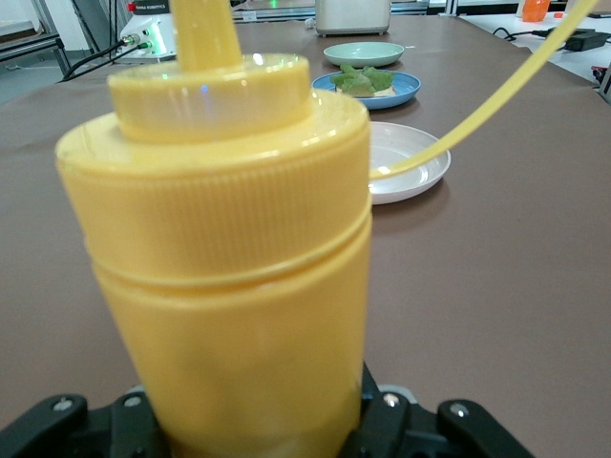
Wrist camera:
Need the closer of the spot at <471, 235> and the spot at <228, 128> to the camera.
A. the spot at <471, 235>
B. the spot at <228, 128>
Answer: B. the spot at <228, 128>
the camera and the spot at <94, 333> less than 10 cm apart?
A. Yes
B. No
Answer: B. No
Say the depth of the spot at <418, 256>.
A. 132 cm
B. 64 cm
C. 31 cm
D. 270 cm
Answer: C. 31 cm
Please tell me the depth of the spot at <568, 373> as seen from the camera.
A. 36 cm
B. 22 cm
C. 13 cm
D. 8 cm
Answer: B. 22 cm
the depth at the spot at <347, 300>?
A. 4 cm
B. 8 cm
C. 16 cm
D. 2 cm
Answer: B. 8 cm
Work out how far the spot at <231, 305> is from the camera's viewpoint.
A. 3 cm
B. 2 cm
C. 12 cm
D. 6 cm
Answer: D. 6 cm
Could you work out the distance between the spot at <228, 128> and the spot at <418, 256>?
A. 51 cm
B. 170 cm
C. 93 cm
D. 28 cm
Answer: D. 28 cm
